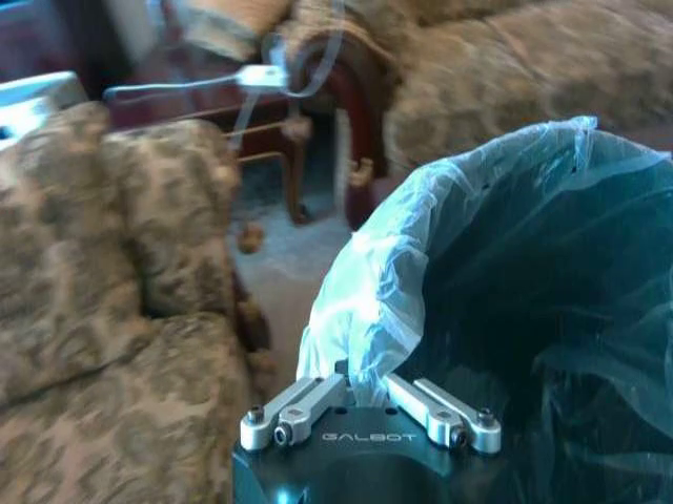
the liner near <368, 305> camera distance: 7 in
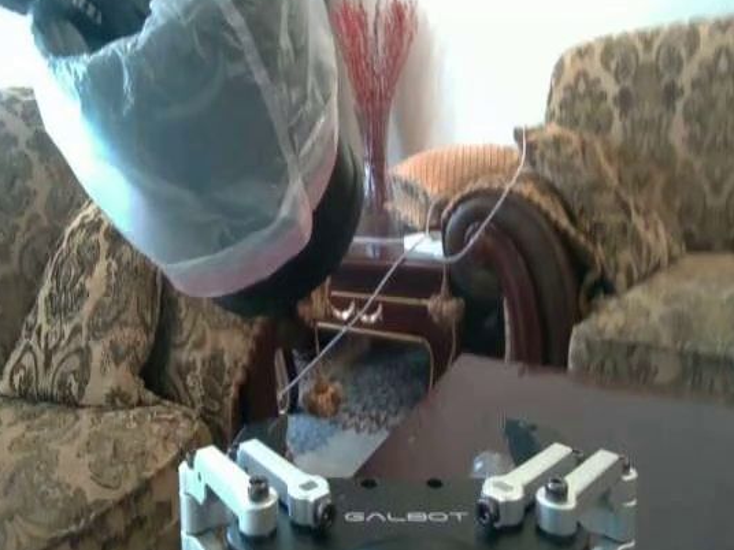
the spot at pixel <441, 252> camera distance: 49 in
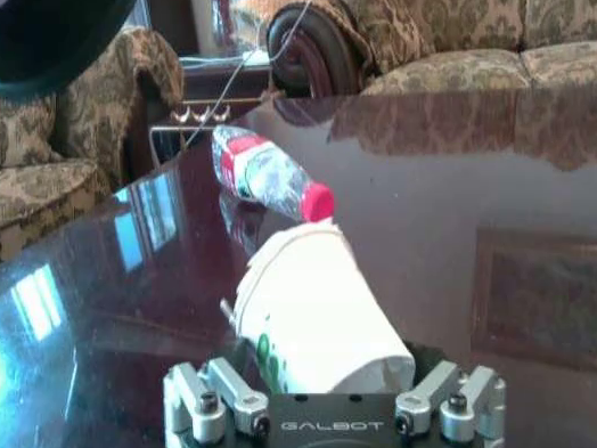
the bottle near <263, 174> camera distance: 15 in
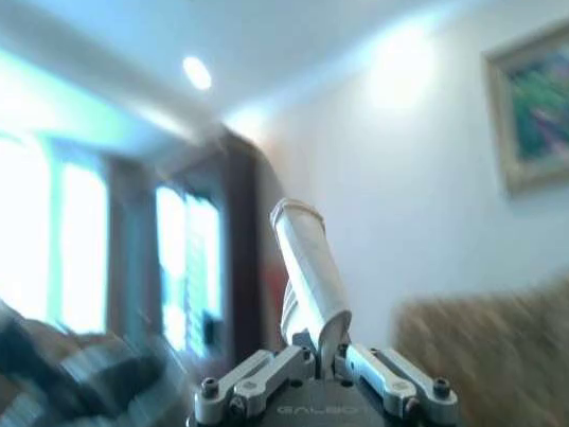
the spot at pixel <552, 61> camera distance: 74 in
